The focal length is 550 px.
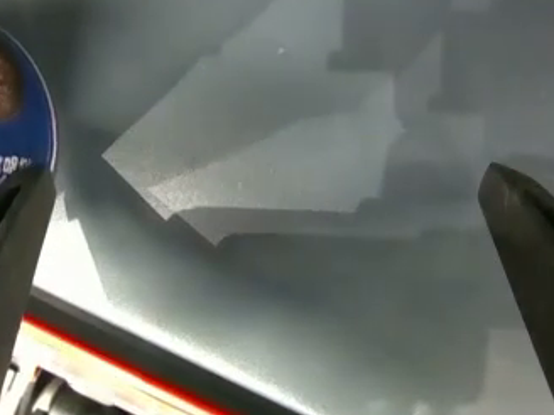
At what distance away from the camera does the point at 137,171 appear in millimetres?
136

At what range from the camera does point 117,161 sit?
0.136 m

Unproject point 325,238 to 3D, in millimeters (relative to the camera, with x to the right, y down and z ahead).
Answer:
(11, 8, 138)

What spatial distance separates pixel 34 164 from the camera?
122mm

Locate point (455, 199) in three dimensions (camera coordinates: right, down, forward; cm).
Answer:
(4.2, -0.2, 13.9)

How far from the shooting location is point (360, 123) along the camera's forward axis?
138 millimetres

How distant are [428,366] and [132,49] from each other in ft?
0.348

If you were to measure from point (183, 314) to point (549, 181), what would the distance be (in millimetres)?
94

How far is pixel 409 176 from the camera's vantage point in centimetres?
13.8

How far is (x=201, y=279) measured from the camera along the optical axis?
0.136m

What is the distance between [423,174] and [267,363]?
5.9cm

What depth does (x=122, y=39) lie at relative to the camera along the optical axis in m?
0.136

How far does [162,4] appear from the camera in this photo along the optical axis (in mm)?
136

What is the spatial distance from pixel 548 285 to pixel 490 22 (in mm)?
68

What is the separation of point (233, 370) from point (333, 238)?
4.1 centimetres

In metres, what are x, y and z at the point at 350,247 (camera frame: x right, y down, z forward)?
(0.017, 0.010, 0.138)

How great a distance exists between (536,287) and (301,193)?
0.178ft

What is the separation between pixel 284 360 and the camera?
0.449 ft
